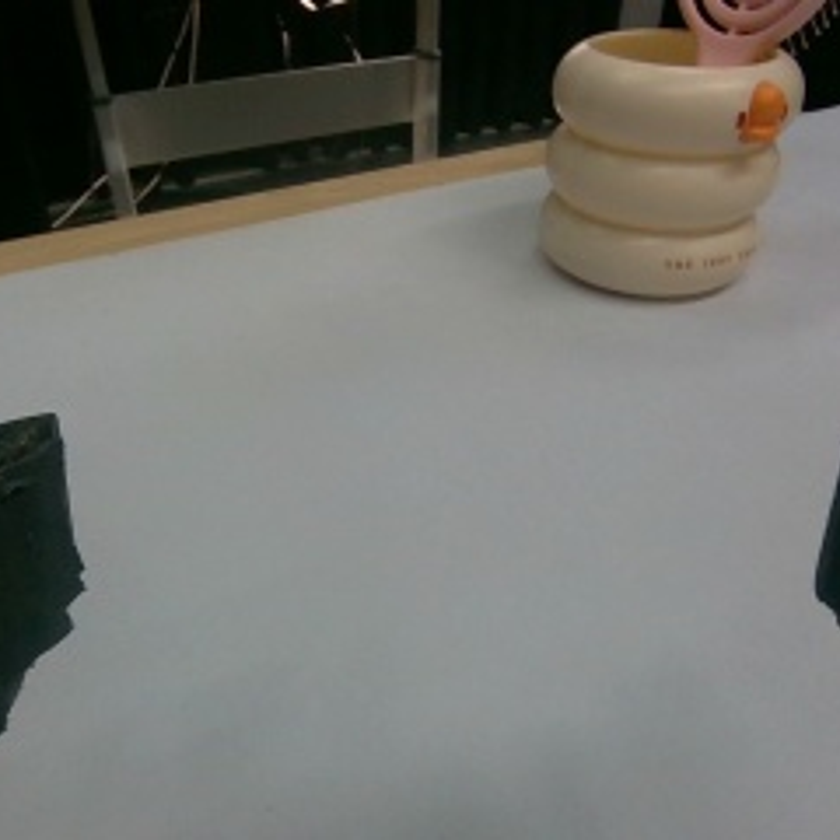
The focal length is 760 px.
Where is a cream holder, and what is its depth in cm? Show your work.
Pixel: (659, 155)
Edge pixels: (549, 142), (773, 185)
Apparent span = sqrt((773 - 549)^2 + (185 - 142)^2) = 228 px
Real span: about 9.6 cm
Depth = focal length * real span / apparent span = 760 * 9.6 / 228 = 32.0 cm
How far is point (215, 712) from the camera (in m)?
0.184
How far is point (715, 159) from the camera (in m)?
0.304
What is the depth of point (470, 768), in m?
0.172
